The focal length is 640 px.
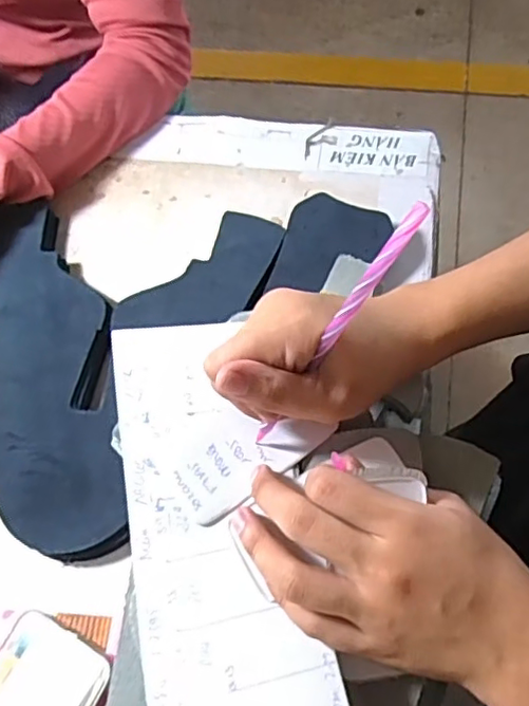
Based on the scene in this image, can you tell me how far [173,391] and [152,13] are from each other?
17.27 inches

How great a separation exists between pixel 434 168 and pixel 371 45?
146.4 centimetres

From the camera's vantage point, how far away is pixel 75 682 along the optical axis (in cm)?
42.6

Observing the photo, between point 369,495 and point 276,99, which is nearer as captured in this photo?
point 369,495

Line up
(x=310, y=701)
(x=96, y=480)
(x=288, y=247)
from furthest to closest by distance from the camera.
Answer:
(x=288, y=247)
(x=96, y=480)
(x=310, y=701)

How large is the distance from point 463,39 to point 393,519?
1.84m

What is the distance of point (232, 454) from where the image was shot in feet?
1.20

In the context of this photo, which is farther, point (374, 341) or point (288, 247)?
point (288, 247)

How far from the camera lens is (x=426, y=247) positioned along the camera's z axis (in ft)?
1.83

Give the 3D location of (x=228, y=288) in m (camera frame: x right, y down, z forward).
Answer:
(-0.028, -0.057, 0.544)

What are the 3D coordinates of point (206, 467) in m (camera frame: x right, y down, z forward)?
(-0.030, 0.062, 0.361)

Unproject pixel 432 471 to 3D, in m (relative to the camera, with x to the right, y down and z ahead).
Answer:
(0.101, 0.069, 0.374)

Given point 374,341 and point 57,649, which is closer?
point 374,341

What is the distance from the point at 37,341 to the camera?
544 millimetres

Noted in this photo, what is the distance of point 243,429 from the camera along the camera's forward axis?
1.226ft

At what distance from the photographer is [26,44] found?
0.75 meters

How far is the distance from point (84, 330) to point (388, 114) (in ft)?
4.80

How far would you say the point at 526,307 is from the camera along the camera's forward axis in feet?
1.17

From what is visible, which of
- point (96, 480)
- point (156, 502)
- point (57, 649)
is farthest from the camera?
point (96, 480)

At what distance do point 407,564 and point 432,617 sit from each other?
0.03m

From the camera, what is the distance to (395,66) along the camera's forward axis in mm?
1794

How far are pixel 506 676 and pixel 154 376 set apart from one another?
0.24 m

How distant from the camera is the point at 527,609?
301mm
